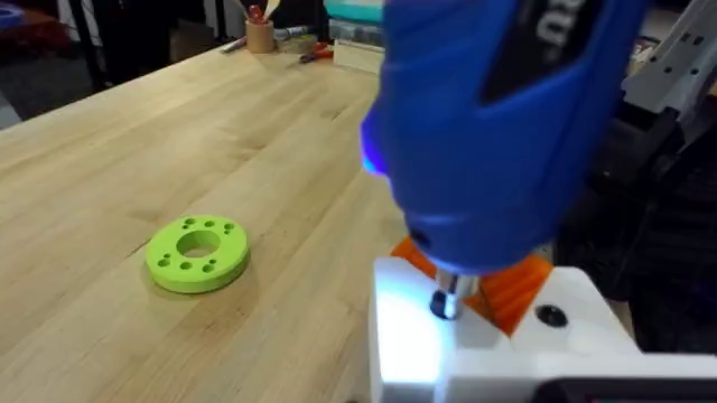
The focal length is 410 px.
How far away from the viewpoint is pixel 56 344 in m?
0.291

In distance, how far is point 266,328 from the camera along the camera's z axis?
1.039 feet

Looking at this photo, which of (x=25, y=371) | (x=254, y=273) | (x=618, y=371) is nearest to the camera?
(x=618, y=371)

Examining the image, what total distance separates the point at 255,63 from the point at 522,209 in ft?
2.584

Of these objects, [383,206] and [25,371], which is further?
[383,206]

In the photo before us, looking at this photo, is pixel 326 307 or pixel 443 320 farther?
pixel 326 307

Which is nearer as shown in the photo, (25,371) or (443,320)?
(443,320)

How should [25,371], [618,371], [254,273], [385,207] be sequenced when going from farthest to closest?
1. [385,207]
2. [254,273]
3. [25,371]
4. [618,371]

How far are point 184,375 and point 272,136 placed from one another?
34.1cm

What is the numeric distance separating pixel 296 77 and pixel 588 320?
28.04 inches

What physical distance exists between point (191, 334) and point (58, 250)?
15.6 centimetres

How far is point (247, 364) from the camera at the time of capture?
0.963 feet

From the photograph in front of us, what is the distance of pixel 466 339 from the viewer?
88 millimetres

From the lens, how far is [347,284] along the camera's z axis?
1.170ft

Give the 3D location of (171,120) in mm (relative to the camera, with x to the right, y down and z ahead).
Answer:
(-251, -117, 560)

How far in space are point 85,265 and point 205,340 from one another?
0.440 ft

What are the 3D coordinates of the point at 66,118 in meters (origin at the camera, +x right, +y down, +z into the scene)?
(-0.375, -0.114, 0.530)

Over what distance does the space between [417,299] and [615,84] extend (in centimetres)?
5.9

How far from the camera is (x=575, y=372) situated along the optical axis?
77 millimetres

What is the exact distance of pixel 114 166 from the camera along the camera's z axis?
1.513 feet

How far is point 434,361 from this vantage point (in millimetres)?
85

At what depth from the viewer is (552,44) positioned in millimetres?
54

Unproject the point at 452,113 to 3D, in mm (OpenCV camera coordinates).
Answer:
(14, -14, 60)
